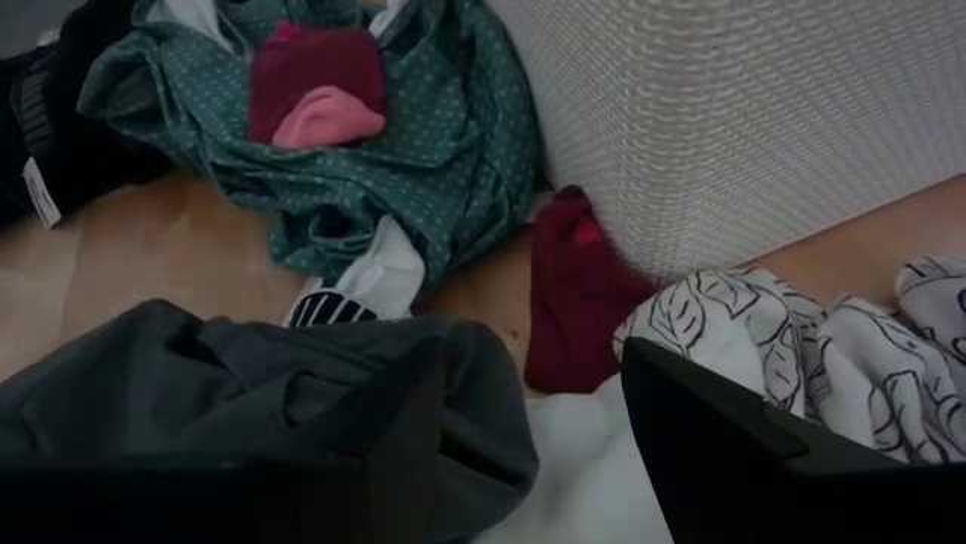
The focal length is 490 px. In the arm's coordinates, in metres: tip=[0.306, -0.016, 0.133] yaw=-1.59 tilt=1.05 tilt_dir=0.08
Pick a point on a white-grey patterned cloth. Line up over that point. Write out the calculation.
White-grey patterned cloth: pixel (864, 372)
Where the gripper would land: (560, 497)
Error right in the image ≈ 0.119 m
Error up in the image ≈ 0.034 m
Image right, in the arm's axes = (cos(yaw), sin(yaw)) = (cos(-1.59), sin(-1.59)) = (-0.019, -1.000)
Image up, in the arm's axes = (-sin(yaw), cos(yaw)) = (1.000, -0.019)
Move = error right × image right + error up × image up = 0.119 × (-0.019, -1.000) + 0.034 × (1.000, -0.019) = (0.032, -0.120) m
New position = tip + move = (0.306, -0.016) + (0.032, -0.120) = (0.338, -0.136) m
Distance to move = √(0.032² + (-0.120)²) = 0.124 m
Lined up before moving (within 0.02 m)? 0.124 ≥ 0.02, so no
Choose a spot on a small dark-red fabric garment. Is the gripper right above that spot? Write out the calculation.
Small dark-red fabric garment: pixel (307, 59)
Where the gripper would land: (560, 497)
Error right in the image ≈ -0.118 m
Error up in the image ≈ 0.208 m
Image right, in the arm's axes = (cos(yaw), sin(yaw)) = (cos(-1.59), sin(-1.59)) = (-0.019, -1.000)
Image up, in the arm's axes = (-sin(yaw), cos(yaw)) = (1.000, -0.019)
Move = error right × image right + error up × image up = -0.118 × (-0.019, -1.000) + 0.208 × (1.000, -0.019) = (0.210, 0.114) m
New position = tip + move = (0.306, -0.016) + (0.210, 0.114) = (0.516, 0.098) m
Distance to move = √(0.210² + 0.114²) = 0.239 m
Lined up (within 0.02 m)? 0.239 ≥ 0.02, so no
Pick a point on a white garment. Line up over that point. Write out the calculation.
White garment: pixel (589, 505)
Where the gripper would land: (560, 497)
Error right in the image ≈ 0.011 m
Error up in the image ≈ -0.005 m
Image right, in the arm's axes = (cos(yaw), sin(yaw)) = (cos(-1.59), sin(-1.59)) = (-0.019, -1.000)
Image up, in the arm's axes = (-sin(yaw), cos(yaw)) = (1.000, -0.019)
Move = error right × image right + error up × image up = 0.011 × (-0.019, -1.000) + (-0.005) × (1.000, -0.019) = (-0.005, -0.011) m
New position = tip + move = (0.306, -0.016) + (-0.005, -0.011) = (0.301, -0.027) m
Distance to move = √((-0.005)² + (-0.011)²) = 0.012 m
Lined up before moving (within 0.02 m)? 0.012 < 0.02, so yes
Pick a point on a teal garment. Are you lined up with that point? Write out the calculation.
Teal garment: pixel (441, 173)
Where the gripper would land: (560, 497)
Error right in the image ≈ -0.051 m
Error up in the image ≈ 0.165 m
Image right, in the arm's axes = (cos(yaw), sin(yaw)) = (cos(-1.59), sin(-1.59)) = (-0.019, -1.000)
Image up, in the arm's axes = (-sin(yaw), cos(yaw)) = (1.000, -0.019)
Move = error right × image right + error up × image up = -0.051 × (-0.019, -1.000) + 0.165 × (1.000, -0.019) = (0.166, 0.048) m
New position = tip + move = (0.306, -0.016) + (0.166, 0.048) = (0.472, 0.032) m
Distance to move = √(0.166² + 0.048²) = 0.173 m
Lined up (within 0.02 m)? 0.173 ≥ 0.02, so no
